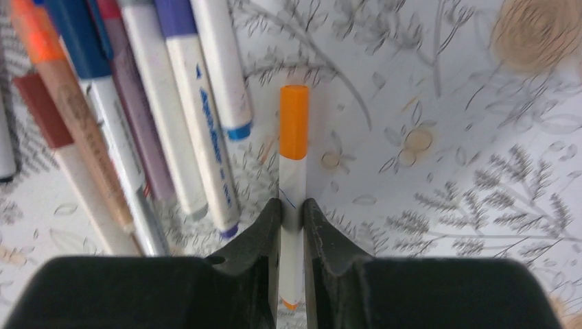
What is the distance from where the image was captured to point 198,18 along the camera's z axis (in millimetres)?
108

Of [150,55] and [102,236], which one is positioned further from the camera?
[102,236]

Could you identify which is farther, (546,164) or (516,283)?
(546,164)

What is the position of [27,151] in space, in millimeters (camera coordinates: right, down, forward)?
(-123, -7, 136)

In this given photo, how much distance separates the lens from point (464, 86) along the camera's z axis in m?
0.130

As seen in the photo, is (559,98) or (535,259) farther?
(535,259)

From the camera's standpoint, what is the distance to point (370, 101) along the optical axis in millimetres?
132

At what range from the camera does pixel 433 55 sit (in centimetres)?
12.5

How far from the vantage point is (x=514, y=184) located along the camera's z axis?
0.152 m

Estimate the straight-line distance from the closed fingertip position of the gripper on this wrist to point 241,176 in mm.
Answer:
29

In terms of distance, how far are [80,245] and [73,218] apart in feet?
0.056

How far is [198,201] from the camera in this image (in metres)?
0.137

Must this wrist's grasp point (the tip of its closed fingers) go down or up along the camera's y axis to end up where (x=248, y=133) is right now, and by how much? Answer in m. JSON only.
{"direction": "up", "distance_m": 0.033}

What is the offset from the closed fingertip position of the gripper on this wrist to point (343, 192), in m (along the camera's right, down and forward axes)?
(0.026, -0.006, 0.001)

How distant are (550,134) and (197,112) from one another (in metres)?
0.164

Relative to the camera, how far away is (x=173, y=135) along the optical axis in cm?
12.3

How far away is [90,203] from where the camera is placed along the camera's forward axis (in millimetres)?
135

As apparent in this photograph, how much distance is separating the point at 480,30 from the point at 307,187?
3.96 inches

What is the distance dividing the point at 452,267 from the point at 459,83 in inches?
4.77

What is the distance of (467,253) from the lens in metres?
0.169

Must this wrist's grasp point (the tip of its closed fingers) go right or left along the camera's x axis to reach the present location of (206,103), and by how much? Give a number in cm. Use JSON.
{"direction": "left", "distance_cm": 3.4}

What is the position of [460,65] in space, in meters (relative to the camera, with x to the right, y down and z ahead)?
(0.072, -0.044, 0.127)

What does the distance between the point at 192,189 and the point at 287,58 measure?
7.1 cm

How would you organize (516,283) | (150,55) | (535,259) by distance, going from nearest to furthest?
(516,283) < (150,55) < (535,259)

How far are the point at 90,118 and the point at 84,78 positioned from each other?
0.024 m

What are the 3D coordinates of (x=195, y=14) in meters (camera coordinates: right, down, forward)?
(-0.036, -0.057, 0.108)

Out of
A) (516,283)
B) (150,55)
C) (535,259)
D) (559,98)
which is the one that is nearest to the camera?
(516,283)
